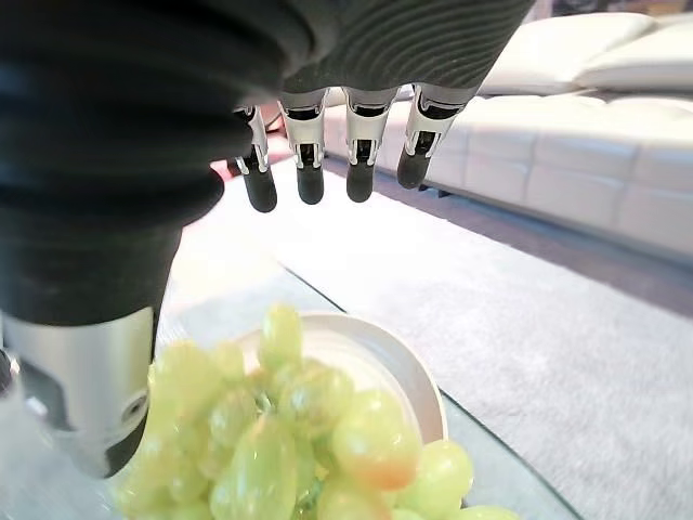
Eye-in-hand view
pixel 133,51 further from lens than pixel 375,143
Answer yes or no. No
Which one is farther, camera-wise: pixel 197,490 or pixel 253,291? Pixel 253,291
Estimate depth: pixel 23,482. Roughly 25.1 cm
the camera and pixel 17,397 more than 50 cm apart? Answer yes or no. No
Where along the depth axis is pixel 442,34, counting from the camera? Roughly 6.8 cm
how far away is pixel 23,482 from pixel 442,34 Roughly 36.8 cm
